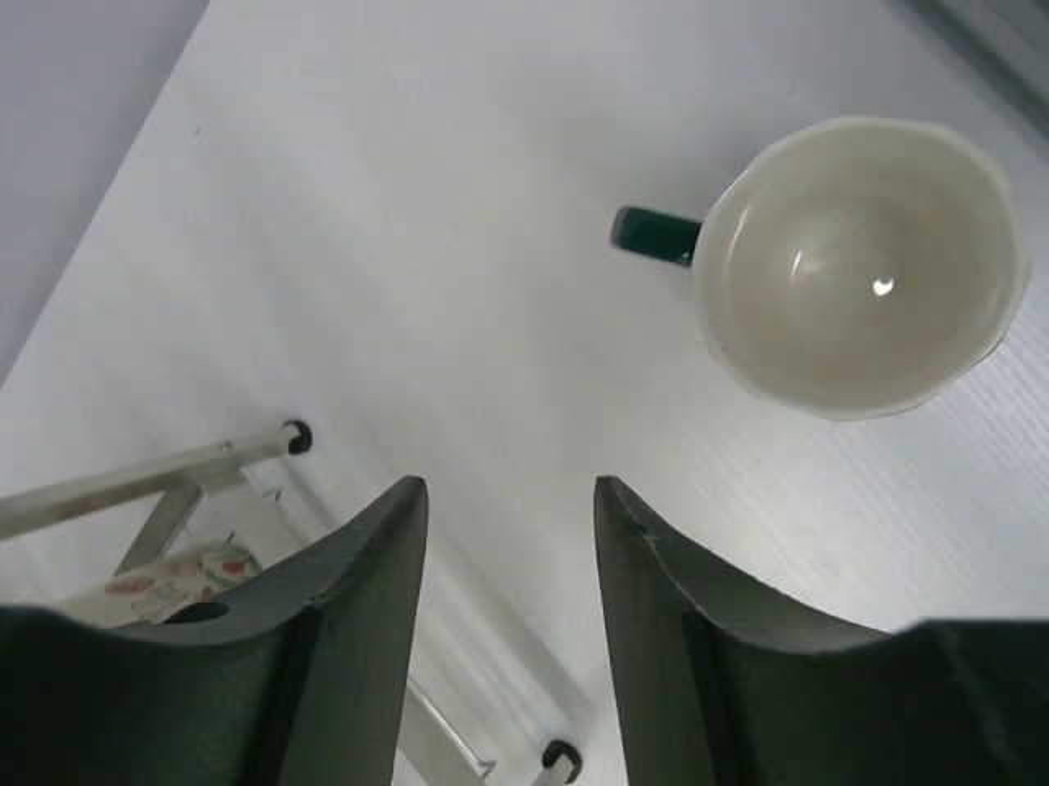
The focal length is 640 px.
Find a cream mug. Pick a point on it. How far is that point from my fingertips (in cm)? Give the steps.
Where the fingertips would meet: pixel (508, 485), depth ≈ 14.9 cm
Cream mug: pixel (861, 269), depth ≈ 26.6 cm
Forward = object depth − fingertip depth = 26.6 − 14.9 = 11.7 cm
Right of the fingertips ≈ 14.4 cm
Down from the fingertips ≈ -7.4 cm
Distance = √(forward² + right² + down²) = √(11.7² + 14.4² + (-7.4)²) = 20.0 cm
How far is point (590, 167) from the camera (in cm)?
31.9
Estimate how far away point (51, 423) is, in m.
0.549
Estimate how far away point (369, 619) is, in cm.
9.3
